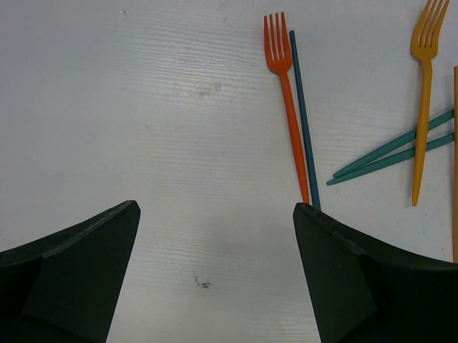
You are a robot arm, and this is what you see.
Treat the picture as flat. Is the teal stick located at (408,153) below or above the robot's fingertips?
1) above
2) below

1

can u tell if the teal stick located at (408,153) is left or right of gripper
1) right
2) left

1

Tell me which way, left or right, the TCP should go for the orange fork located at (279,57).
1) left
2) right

2

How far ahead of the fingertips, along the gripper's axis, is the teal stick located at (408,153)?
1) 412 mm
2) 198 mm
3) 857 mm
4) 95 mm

4

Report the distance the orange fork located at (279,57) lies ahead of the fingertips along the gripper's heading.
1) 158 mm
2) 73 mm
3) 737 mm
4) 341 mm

1

